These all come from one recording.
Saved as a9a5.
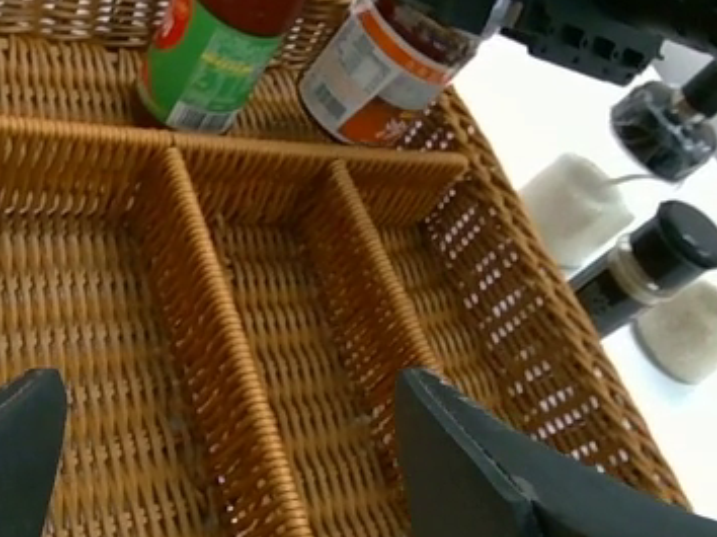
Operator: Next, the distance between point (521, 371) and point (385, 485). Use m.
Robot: 0.101
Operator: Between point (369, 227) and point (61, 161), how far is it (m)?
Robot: 0.134
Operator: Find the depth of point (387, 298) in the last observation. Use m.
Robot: 0.340
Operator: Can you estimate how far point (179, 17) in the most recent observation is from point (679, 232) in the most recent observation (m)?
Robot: 0.254
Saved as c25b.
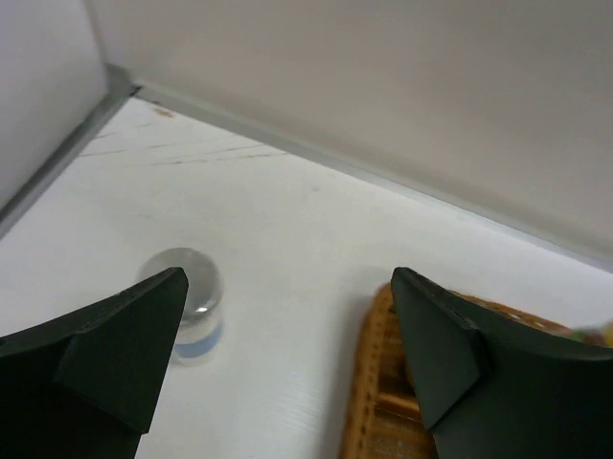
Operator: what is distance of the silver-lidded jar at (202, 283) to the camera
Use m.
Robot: 0.271
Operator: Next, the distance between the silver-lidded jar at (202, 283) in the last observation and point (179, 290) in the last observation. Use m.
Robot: 0.131
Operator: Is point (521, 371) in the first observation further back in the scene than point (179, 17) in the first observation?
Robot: Yes
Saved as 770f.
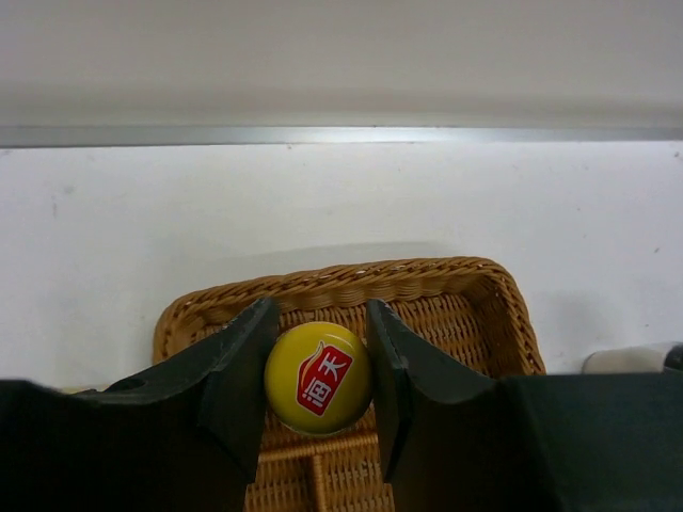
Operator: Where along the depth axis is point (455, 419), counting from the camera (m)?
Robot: 0.046
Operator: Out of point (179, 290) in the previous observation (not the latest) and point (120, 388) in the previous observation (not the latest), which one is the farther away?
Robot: point (179, 290) in the previous observation (not the latest)
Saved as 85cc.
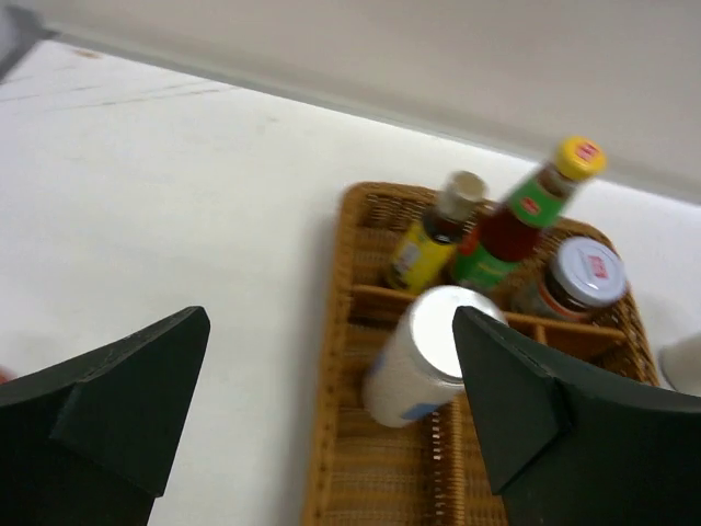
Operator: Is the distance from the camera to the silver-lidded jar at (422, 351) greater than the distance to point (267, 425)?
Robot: No
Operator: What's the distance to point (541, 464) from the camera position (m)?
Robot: 0.084
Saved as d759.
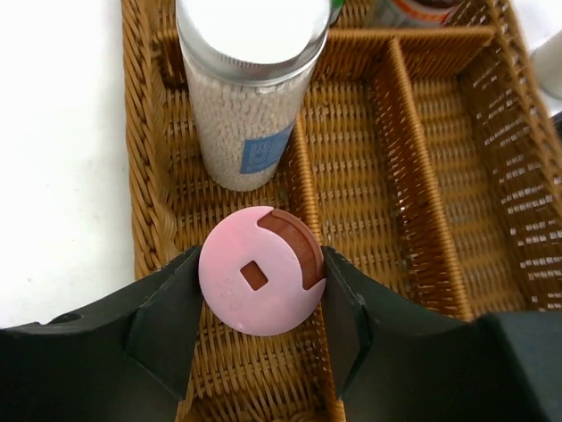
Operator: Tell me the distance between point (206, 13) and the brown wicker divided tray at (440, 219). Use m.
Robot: 0.183
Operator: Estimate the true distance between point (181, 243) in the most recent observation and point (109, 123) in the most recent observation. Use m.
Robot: 0.114
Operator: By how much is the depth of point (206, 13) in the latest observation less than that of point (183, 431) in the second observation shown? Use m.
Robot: 0.224
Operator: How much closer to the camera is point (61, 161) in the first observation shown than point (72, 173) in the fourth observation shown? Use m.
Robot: 0.139
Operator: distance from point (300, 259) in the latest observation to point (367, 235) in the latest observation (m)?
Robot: 0.157
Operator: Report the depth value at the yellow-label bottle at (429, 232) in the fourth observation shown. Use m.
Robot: 0.338
